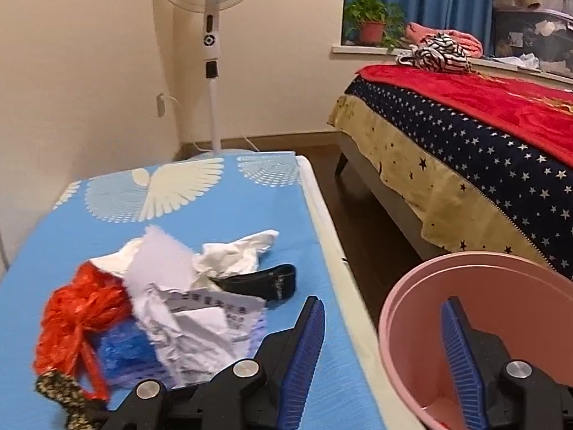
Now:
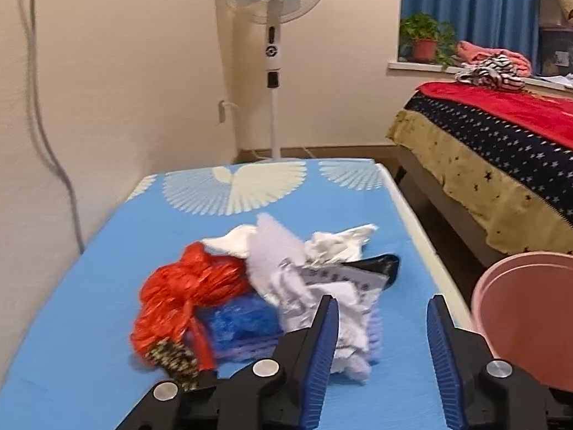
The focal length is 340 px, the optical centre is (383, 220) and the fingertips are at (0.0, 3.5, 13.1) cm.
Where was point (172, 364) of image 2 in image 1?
[59, 396]
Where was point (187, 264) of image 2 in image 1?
[77, 287]
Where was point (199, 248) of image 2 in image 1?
[89, 268]
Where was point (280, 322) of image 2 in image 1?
[154, 350]
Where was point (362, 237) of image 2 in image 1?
[260, 245]
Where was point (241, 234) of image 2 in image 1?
[134, 248]
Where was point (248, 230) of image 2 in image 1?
[140, 243]
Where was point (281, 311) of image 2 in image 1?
[150, 341]
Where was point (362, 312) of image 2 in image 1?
[235, 339]
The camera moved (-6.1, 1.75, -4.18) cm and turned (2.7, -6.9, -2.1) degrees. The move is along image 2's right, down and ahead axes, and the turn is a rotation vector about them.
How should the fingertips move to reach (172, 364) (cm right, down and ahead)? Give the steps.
In image 1: (59, 396)
Lens distortion: too large to triangulate
Depth by eye ≈ 18.6 cm
Right of the camera ≈ -14.6 cm
Down from the camera ≈ 10.0 cm
From the fingertips = (right, down, depth) - fingertips = (-14.6, 10.0, 18.6) - (0.0, 3.5, 13.1) = (-14.6, 6.5, 5.5) cm
Is that point where the fingertips would close? no
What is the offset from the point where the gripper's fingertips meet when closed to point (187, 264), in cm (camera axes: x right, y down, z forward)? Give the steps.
In image 1: (77, 287)
Lens distortion: too large to triangulate
Depth by eye ≈ 25.9 cm
Right of the camera ≈ -17.1 cm
Down from the camera ≈ 3.9 cm
From the fingertips = (right, down, depth) - fingertips = (-17.1, 3.9, 25.9) - (0.0, 3.5, 13.1) = (-17.1, 0.4, 12.8) cm
Is that point where the fingertips would close? no
